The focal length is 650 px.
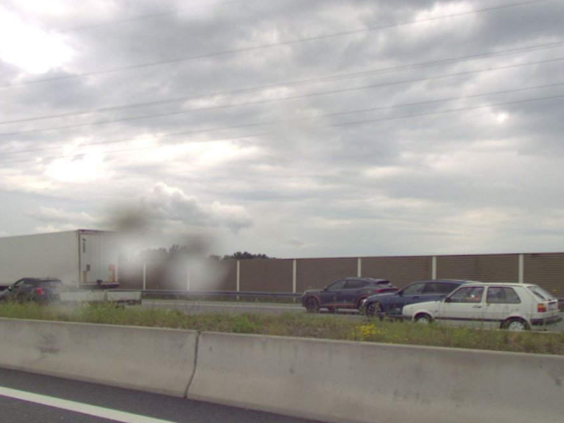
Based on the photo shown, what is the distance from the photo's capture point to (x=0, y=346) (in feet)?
35.1

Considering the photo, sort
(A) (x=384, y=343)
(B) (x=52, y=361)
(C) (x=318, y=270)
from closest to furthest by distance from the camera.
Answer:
(A) (x=384, y=343) < (B) (x=52, y=361) < (C) (x=318, y=270)

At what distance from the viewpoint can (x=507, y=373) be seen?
5.58 meters

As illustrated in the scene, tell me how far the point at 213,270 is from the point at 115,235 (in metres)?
16.3

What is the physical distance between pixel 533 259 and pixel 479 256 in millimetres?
2892

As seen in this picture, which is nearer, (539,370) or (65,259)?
(539,370)

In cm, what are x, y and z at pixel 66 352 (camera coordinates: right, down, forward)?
(-327, 207, 948)

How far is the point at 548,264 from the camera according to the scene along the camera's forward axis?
3527cm

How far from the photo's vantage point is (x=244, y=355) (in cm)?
736

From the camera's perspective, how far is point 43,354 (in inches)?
389

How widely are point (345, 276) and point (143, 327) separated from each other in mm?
33625

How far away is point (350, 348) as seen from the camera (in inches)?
256

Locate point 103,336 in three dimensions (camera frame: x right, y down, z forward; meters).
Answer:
(-2.57, 1.73, 9.04)

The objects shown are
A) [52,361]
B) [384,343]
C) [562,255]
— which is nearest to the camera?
[384,343]

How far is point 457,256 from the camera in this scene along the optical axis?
38.2 metres

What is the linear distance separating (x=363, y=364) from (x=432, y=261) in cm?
3380

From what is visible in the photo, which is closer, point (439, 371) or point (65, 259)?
point (439, 371)

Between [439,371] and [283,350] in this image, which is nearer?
[439,371]

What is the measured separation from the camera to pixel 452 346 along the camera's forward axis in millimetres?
6398

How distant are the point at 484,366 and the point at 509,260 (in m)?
32.6

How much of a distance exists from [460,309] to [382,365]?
456 inches

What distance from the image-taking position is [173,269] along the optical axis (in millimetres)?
51135

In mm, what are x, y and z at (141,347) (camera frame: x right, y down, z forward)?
(-1896, 1775, 8493)
